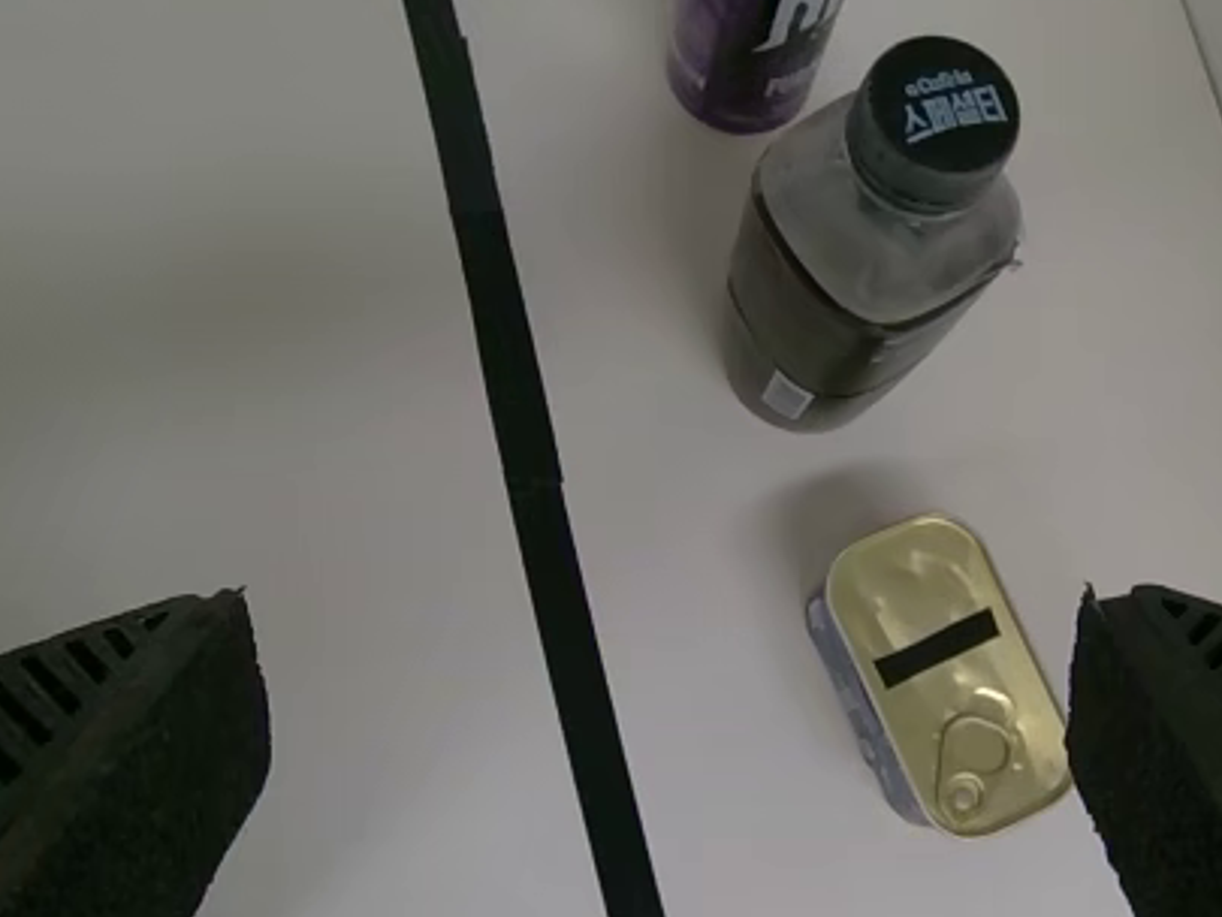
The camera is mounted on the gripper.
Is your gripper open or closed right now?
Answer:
It is open.
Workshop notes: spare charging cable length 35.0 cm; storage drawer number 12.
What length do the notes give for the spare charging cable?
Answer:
35.0 cm
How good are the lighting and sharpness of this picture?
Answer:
The lighting is rather dim and the picture looks a little soft.
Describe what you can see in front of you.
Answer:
A pale surface is crossed by a long strip of black tape. To the right of the tape are a gold-topped tin with a pull tab, a dark-capped bottle and part of a purple container at the top edge. Two dark gripper fingers show at the lower left and lower right.
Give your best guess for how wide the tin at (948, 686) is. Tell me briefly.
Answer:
62 mm wide.
